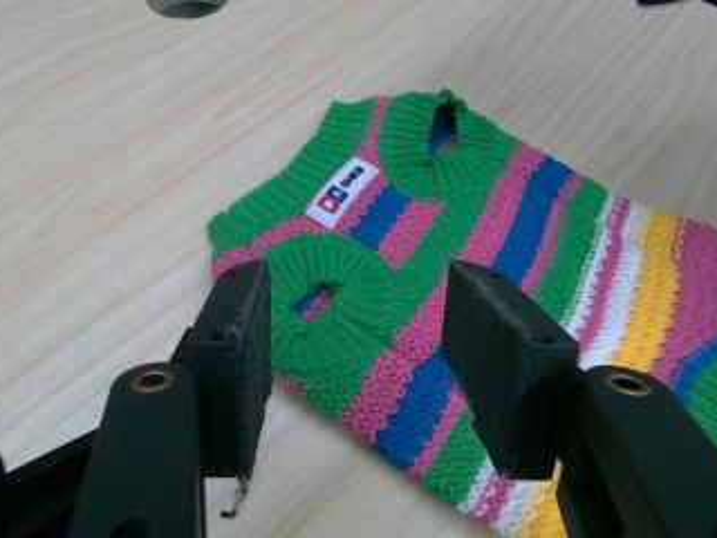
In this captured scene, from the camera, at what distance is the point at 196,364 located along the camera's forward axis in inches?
2.77

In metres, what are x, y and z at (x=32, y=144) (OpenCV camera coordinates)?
(-0.156, -0.060, 0.218)

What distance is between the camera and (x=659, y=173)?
254 millimetres

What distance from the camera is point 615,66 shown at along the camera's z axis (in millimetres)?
297

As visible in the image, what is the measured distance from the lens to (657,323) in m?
0.196

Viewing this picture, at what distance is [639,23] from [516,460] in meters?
0.342

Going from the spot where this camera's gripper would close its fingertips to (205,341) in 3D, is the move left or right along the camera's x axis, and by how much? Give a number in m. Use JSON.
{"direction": "left", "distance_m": 0.022}

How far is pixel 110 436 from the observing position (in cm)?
5.6

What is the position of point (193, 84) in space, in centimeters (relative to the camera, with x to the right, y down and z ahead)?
(-8.8, -9.9, 25.2)

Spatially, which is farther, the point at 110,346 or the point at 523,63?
the point at 523,63

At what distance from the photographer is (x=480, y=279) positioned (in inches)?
3.69

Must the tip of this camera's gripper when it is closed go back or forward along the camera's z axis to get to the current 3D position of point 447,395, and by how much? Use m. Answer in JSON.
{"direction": "forward", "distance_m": 0.058}

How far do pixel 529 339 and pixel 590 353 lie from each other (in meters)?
0.129

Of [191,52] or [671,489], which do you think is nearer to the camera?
[671,489]

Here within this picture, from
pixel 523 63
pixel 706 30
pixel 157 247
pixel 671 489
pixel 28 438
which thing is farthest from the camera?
pixel 706 30

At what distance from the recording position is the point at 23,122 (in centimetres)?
22.5

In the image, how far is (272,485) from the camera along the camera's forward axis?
159 mm

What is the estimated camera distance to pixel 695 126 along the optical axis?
276 mm

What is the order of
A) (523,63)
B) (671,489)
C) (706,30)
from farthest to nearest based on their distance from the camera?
1. (706,30)
2. (523,63)
3. (671,489)

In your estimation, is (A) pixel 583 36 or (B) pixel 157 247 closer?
(B) pixel 157 247

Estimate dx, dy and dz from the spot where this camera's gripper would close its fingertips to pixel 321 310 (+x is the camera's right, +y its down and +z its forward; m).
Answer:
(-0.014, 0.008, 0.069)

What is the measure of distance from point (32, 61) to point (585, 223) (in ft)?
0.953

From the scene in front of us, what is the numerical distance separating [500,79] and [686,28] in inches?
5.63

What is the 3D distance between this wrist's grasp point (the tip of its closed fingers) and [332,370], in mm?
64

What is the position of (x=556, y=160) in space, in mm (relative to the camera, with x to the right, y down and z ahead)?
(92, -51, 235)

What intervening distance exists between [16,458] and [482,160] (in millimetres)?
220

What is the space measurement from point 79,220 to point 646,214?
25.2 cm
